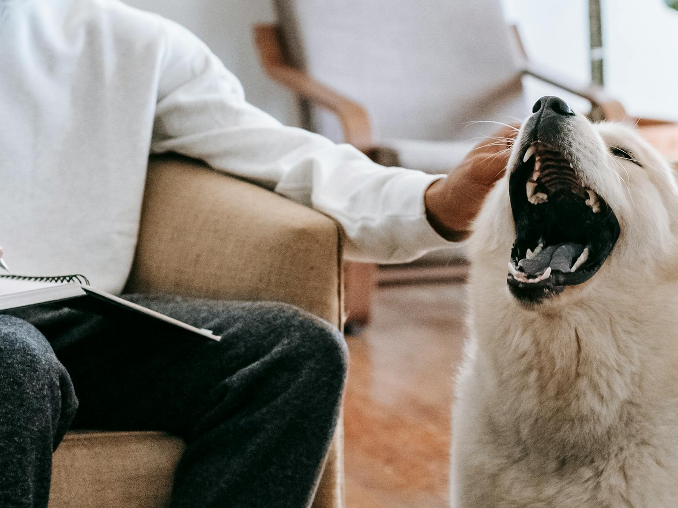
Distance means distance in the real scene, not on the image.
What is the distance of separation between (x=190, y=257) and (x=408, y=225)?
323mm

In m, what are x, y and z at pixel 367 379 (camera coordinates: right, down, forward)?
(0.07, 0.29, 2.92)

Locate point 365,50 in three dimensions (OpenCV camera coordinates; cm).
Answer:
(8, -58, 361)

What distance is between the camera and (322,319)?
59.8 inches

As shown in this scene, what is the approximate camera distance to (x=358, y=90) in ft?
11.7

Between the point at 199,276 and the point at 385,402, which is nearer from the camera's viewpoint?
the point at 199,276

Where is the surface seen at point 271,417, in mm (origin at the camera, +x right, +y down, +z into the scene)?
(-72, 177, 1404)

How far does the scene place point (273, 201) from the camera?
160 centimetres

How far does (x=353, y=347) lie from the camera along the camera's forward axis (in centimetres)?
319

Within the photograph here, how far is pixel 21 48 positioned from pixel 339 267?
528 millimetres

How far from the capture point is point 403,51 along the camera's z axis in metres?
3.64

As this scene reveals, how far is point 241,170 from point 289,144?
0.25 ft

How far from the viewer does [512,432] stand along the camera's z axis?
1270mm

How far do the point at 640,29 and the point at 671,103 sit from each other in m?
0.29

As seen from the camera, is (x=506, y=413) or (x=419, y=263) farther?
(x=419, y=263)

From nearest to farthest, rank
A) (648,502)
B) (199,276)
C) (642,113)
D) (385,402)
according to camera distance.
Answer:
(648,502), (199,276), (385,402), (642,113)

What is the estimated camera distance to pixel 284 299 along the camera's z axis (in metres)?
1.54

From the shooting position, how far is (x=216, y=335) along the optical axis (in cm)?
147

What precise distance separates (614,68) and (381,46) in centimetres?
102

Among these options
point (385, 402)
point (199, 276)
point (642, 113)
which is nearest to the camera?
point (199, 276)

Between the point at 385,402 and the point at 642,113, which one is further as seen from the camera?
the point at 642,113

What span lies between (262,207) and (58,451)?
1.29 ft

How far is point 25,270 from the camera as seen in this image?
5.39ft
